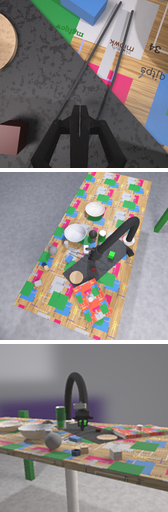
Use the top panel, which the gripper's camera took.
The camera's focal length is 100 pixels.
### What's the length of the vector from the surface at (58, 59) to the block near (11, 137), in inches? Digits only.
4.2

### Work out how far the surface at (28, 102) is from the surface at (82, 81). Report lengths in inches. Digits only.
3.0

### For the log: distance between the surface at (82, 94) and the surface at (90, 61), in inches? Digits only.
1.8

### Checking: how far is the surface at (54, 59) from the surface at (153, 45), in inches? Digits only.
5.5

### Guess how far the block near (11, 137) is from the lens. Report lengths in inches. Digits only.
4.2

